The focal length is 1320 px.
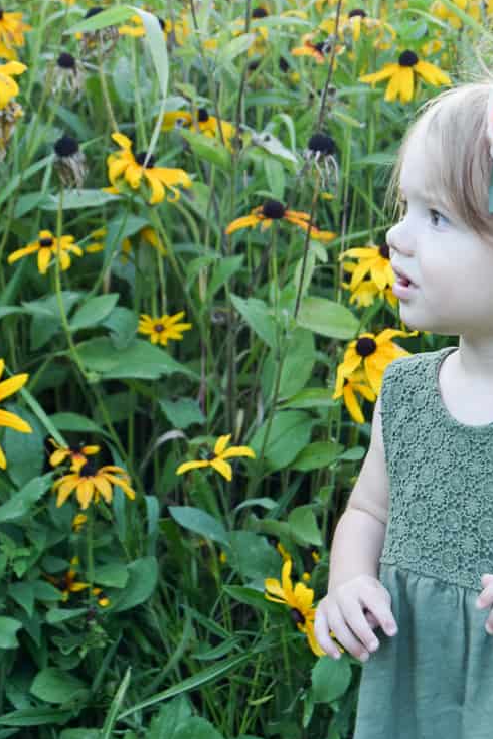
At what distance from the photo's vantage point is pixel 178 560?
1.59m

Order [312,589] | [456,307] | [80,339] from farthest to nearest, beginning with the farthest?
[80,339], [312,589], [456,307]

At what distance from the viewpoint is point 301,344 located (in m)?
1.58

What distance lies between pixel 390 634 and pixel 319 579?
1.65ft

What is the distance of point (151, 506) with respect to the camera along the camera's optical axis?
157 cm

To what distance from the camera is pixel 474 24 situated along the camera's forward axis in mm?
1629

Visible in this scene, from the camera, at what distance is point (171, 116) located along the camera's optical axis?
1843mm

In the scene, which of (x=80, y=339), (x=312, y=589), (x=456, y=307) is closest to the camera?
(x=456, y=307)

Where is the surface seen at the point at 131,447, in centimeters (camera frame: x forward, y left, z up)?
(165, 14, -10)

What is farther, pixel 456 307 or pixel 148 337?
pixel 148 337

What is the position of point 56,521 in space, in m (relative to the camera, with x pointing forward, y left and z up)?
(1.56, 0.22, -0.18)

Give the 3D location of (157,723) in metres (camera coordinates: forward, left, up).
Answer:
(1.45, 0.10, -0.38)

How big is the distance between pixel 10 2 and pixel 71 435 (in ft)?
2.76

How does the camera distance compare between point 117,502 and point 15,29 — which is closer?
point 117,502

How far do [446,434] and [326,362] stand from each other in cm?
63

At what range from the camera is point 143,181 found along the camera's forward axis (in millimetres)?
1664

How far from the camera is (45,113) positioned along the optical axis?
1.93m

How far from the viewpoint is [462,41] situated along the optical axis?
1.82 metres

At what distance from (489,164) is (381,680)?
438 millimetres

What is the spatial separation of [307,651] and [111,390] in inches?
20.9

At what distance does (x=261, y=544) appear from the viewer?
4.95ft

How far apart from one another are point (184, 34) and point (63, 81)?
1.14ft

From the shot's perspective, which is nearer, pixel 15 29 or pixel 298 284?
pixel 298 284
